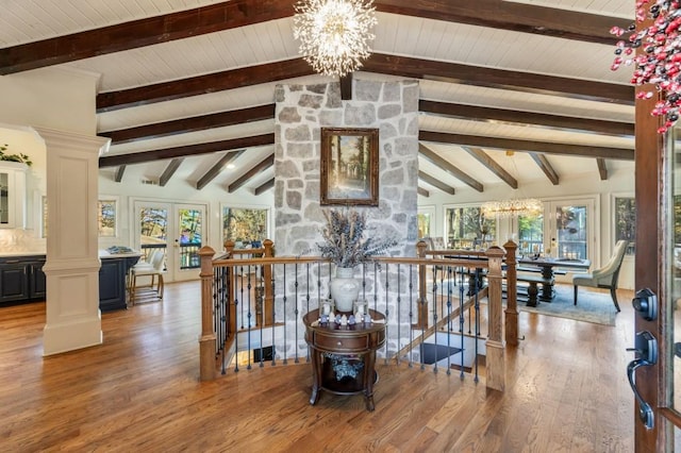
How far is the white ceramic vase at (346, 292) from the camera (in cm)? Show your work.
Endpoints: (344, 267), (344, 313)
True size ≈ 34.4 cm
Apparent size = 313 - 267 = 46 px
Focal length ≈ 320 px
Depth = focal length · true size / apparent size = 320 · 34.4 / 46 = 239.3 cm
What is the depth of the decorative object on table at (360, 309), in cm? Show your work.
Endpoints: (360, 298), (360, 321)
True size ≈ 17.4 cm
Apparent size = 321 - 298 = 23 px
Depth = focal length · true size / apparent size = 320 · 17.4 / 23 = 242.1 cm
